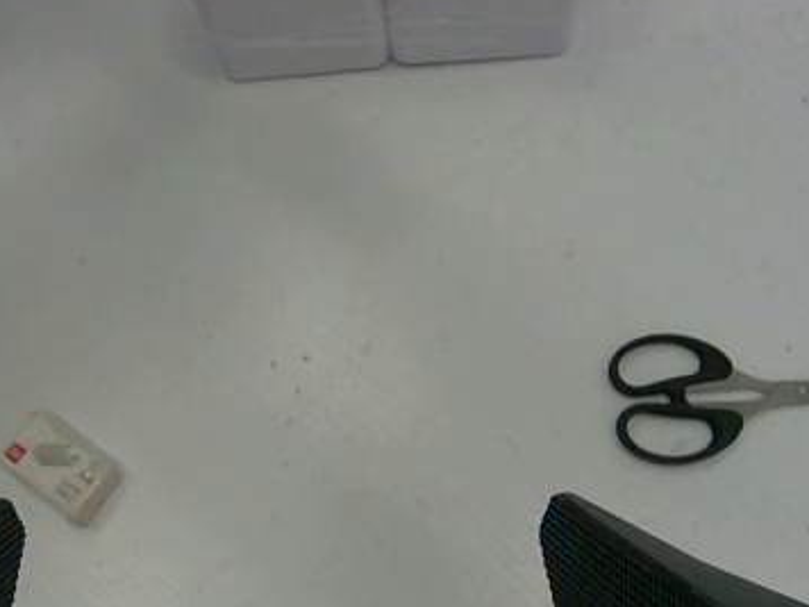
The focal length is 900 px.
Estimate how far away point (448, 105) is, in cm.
46.1
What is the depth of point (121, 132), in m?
0.495
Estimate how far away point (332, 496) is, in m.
0.404
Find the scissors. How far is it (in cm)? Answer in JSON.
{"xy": [716, 376], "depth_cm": 38.6}
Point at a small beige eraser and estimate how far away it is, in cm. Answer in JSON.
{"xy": [51, 455], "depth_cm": 42.0}
